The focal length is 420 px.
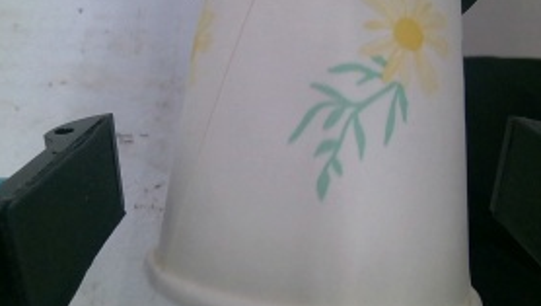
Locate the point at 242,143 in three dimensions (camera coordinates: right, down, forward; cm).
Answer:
(-0.5, -0.2, 6.8)

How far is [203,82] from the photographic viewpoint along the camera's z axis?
7.5cm

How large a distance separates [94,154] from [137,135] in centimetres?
14.1

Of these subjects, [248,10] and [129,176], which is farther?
[129,176]

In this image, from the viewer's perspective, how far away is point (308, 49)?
2.51 inches

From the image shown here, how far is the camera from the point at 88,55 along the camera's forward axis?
9.00 inches

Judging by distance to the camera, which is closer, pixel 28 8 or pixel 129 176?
pixel 129 176

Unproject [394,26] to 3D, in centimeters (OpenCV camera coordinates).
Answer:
(1.9, -2.0, 6.5)

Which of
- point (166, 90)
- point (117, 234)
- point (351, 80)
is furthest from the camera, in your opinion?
point (166, 90)

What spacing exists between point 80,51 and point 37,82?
0.091 ft

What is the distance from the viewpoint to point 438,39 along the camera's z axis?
0.070m

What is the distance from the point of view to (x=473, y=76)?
363mm

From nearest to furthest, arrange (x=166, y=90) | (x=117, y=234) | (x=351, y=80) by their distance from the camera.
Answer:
(x=351, y=80), (x=117, y=234), (x=166, y=90)

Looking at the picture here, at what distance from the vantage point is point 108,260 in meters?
0.197

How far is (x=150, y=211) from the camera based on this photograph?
0.206 m

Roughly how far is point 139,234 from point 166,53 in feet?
0.325

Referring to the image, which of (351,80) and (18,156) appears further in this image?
(18,156)

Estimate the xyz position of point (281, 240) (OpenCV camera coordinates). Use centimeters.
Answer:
(0.2, 1.3, 6.5)

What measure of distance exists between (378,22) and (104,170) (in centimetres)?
5.9

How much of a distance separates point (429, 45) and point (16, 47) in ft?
0.764

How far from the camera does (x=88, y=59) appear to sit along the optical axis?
22.8cm

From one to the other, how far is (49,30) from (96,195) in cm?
19.0

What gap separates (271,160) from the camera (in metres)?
0.065
